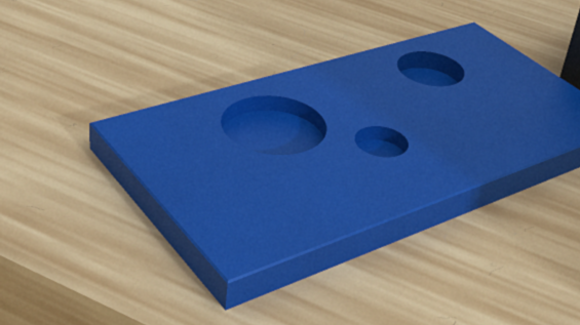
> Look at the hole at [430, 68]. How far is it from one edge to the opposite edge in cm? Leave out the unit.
2
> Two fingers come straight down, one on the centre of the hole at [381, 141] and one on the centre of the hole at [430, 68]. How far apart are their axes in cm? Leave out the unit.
5
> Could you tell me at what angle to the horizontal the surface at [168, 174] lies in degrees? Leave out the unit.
0
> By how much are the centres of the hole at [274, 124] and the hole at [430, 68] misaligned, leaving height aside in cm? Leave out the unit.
6
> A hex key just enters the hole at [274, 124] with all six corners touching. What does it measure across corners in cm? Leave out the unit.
3
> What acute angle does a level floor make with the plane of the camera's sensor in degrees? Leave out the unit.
54
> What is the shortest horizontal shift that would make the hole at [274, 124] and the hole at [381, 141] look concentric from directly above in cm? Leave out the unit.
3
